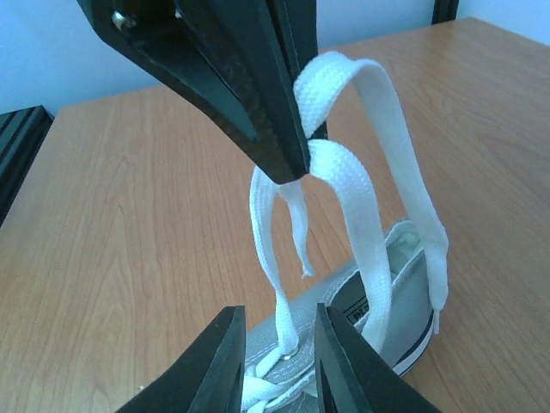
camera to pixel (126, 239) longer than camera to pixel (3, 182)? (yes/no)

no

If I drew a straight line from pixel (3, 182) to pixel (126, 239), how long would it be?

0.225 m

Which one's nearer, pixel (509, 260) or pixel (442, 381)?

pixel (442, 381)

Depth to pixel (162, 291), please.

0.255 m

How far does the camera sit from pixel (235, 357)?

0.079 m

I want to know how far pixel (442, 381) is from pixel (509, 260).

0.105 m

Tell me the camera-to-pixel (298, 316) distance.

0.163 m

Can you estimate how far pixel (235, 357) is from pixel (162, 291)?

0.193 m

